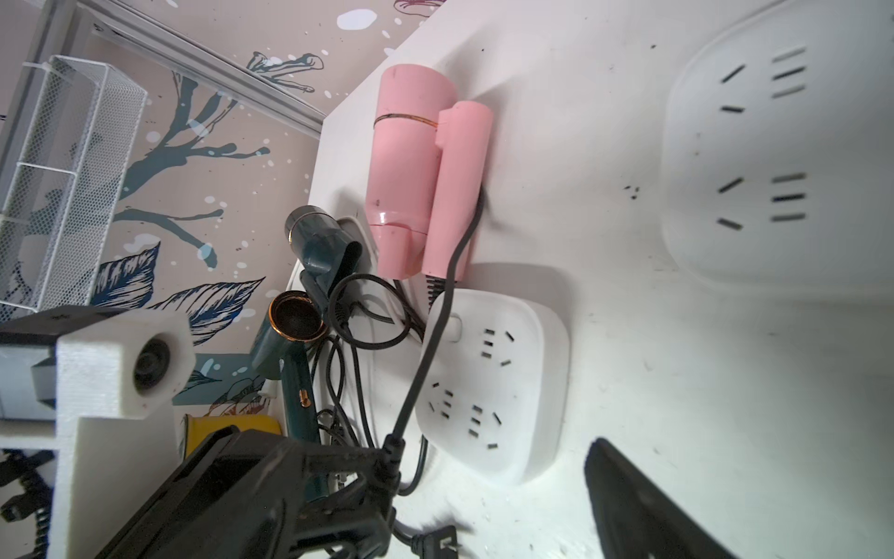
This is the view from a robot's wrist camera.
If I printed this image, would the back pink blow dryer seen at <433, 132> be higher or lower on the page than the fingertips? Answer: higher
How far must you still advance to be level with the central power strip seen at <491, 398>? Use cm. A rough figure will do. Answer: 7
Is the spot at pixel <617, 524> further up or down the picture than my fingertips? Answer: down
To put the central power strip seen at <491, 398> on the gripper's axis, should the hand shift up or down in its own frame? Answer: down
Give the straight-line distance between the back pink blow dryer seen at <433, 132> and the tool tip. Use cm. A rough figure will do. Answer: 22
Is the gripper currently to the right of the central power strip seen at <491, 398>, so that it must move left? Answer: no
